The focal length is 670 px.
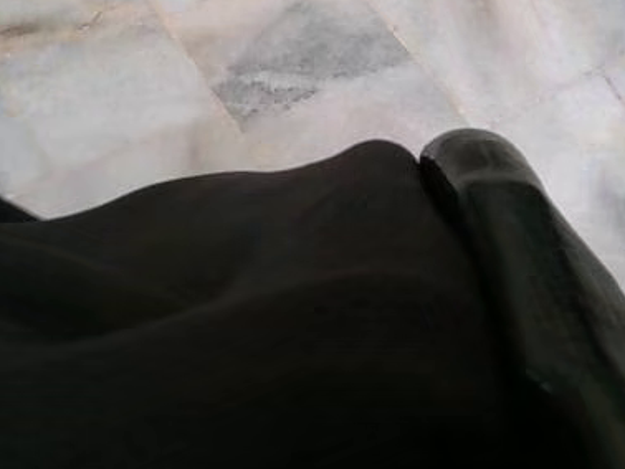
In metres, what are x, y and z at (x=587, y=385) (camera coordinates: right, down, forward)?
(0.029, 0.016, 0.071)

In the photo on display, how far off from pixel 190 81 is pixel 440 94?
0.320 metres

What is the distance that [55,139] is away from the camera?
0.844m

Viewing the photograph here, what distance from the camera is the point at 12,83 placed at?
873 mm

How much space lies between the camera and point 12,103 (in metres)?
0.864

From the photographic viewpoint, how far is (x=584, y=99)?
0.820m

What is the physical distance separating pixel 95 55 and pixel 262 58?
22.5 cm

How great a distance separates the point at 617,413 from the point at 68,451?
0.054 m

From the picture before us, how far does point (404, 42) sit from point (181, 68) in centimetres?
29.3

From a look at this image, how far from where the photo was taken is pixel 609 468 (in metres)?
0.068

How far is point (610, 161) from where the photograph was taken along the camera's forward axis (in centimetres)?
79.5

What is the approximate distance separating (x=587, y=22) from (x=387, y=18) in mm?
260

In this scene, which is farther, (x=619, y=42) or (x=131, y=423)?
(x=619, y=42)

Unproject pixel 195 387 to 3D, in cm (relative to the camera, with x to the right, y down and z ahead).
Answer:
(-1.1, 1.5, 6.6)

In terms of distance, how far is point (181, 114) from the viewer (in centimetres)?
84.4

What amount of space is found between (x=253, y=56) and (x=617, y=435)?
0.841 metres

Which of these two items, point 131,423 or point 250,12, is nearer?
point 131,423

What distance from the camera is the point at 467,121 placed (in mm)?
818

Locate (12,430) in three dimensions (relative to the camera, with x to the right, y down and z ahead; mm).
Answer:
(-28, 18, 64)

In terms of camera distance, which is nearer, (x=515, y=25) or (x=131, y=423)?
(x=131, y=423)

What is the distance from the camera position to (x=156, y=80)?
2.826 ft
